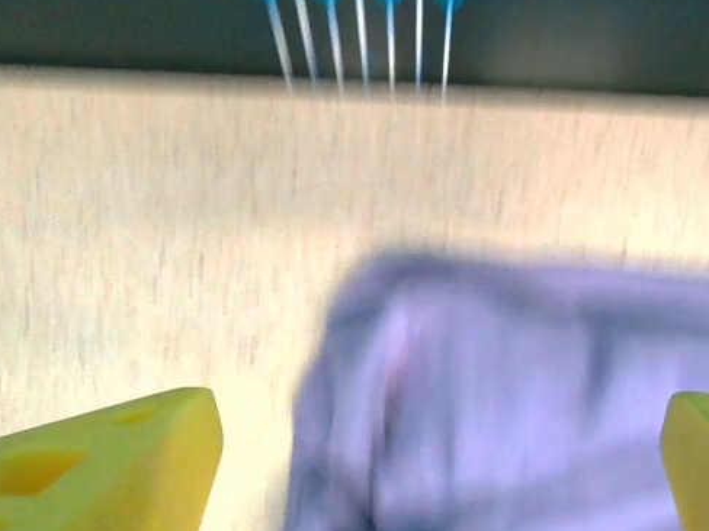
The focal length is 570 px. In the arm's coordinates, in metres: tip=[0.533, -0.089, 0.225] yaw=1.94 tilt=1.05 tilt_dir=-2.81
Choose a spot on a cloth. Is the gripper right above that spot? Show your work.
Cloth: pixel (481, 402)
Where the gripper would land: (415, 520)
Error right in the picture ≈ 0.033 m
Error up in the picture ≈ 0.055 m
Picture right, in the arm's axes = (cos(yaw), sin(yaw)) = (cos(1.94), sin(1.94)) = (-0.361, 0.933)
Picture up, in the arm's axes = (-sin(yaw), cos(yaw)) = (-0.933, -0.361)
Move = error right × picture right + error up × picture up = 0.033 × (-0.361, 0.933) + 0.055 × (-0.933, -0.361) = (-0.063, 0.011) m
New position = tip + move = (0.533, -0.089) + (-0.063, 0.011) = (0.470, -0.078) m
Length of the move = √((-0.063)² + 0.011²) = 0.064 m
Lined up (within 0.02 m)? 0.064 ≥ 0.02, so no
